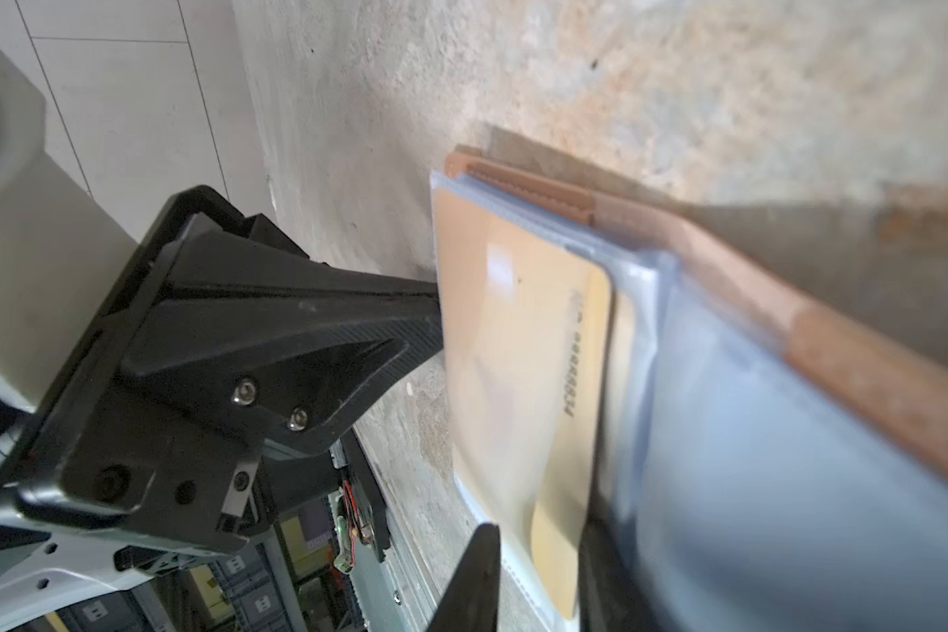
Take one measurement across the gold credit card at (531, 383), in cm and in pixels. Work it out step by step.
Physical size ≈ 7.7 cm
Edge pixels: (521, 227), (545, 589)
Size in pixels = √((545 - 521)² + (589 - 227)²) = 363 px
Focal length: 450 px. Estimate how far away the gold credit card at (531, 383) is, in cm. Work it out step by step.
Depth = focal length × physical size / size in pixels = 450 × 7.7 / 363 = 9.5 cm
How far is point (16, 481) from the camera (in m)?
0.101
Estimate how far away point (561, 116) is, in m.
0.083
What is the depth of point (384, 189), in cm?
17.9
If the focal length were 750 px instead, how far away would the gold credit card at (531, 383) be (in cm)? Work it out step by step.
Depth = focal length × physical size / size in pixels = 750 × 7.7 / 363 = 15.9 cm
